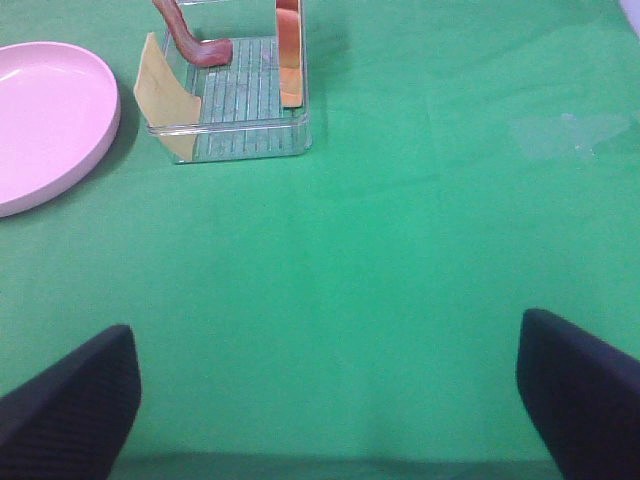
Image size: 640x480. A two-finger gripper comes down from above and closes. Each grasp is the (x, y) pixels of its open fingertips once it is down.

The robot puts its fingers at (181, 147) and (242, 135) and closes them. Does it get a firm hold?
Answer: No

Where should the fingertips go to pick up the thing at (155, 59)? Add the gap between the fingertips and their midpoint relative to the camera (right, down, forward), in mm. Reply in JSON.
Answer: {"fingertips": [[192, 176], [230, 115]], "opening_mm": 73, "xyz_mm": [-92, -66, 430]}

